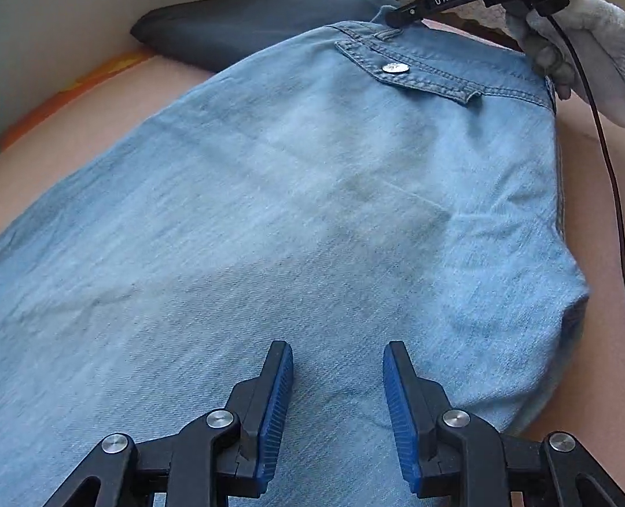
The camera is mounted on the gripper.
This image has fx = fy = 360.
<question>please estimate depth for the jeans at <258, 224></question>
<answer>15.0 centimetres</answer>
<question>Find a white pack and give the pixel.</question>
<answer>This image doesn't seem to have a white pack in it.</answer>
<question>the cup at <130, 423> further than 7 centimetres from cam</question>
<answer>I can't tell, because I don't see any cup.</answer>
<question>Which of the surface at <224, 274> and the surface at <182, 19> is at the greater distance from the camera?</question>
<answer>the surface at <182, 19></answer>
